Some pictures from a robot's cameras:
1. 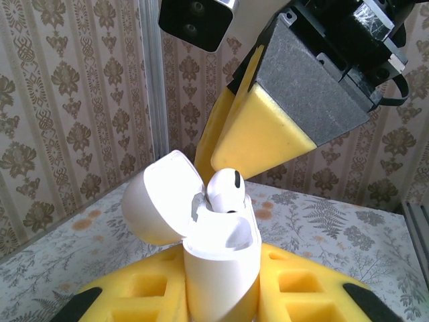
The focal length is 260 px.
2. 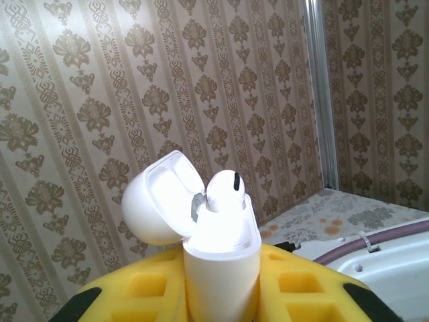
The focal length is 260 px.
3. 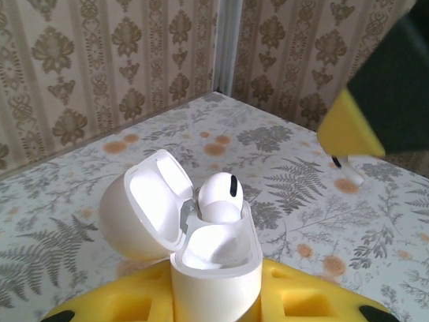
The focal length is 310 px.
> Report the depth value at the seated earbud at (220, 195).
Roughly 93 mm.
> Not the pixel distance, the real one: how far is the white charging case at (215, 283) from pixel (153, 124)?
Roughly 592 mm.
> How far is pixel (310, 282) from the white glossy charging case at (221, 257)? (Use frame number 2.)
Roughly 28 mm.
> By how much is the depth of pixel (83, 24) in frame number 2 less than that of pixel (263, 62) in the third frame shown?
224 mm.
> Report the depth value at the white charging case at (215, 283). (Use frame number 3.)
Roughly 62 mm.
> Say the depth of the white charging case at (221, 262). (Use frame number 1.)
Roughly 61 mm.
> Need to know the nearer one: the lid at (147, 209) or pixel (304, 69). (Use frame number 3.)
The lid at (147, 209).
